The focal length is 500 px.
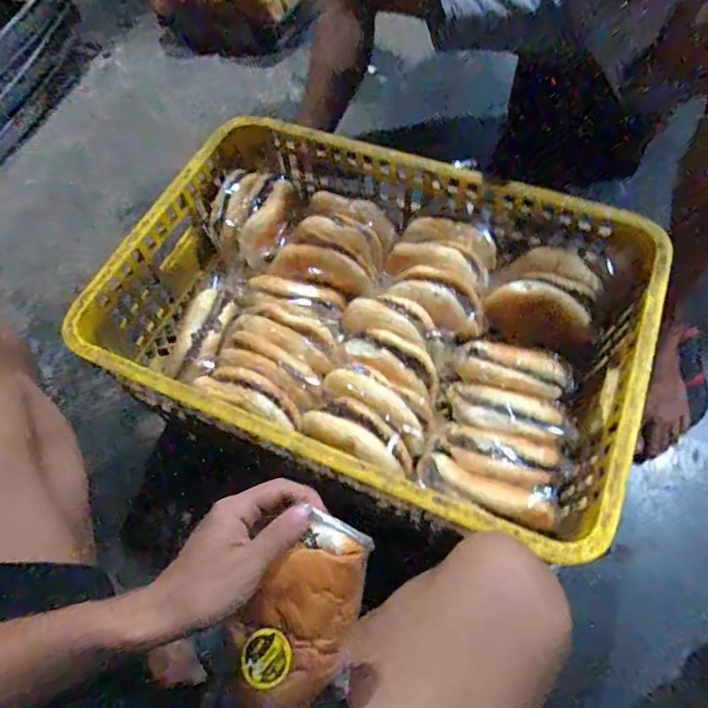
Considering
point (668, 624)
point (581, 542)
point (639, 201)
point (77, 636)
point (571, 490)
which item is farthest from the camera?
point (639, 201)

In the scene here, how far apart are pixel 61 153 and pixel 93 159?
0.050 meters

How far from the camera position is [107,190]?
98.1 centimetres

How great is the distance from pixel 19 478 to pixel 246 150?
1.700ft

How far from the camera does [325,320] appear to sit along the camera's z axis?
66.5 centimetres

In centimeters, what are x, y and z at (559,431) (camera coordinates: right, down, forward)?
(23.8, 8.9, 58.1)

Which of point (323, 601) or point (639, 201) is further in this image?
point (639, 201)

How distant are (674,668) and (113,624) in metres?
0.706

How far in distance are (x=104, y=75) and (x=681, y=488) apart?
1048 millimetres

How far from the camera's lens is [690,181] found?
82.0 cm

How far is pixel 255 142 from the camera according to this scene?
73.7 centimetres

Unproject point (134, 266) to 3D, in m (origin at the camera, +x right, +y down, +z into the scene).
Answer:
(-0.296, -0.118, 0.676)

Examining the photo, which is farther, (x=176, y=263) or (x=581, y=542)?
(x=176, y=263)

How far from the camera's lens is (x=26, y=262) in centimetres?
101.8

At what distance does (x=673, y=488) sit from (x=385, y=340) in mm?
511

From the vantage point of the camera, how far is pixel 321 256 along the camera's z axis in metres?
0.729

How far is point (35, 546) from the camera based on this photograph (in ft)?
1.525

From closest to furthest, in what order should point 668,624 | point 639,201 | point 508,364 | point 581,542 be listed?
point 581,542 → point 508,364 → point 668,624 → point 639,201

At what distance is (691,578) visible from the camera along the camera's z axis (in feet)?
2.313

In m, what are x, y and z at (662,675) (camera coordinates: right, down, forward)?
(0.400, 0.417, 0.650)

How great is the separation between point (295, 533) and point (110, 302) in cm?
48.4

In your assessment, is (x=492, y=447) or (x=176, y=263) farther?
(x=176, y=263)

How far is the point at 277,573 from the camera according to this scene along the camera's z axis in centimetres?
30.7
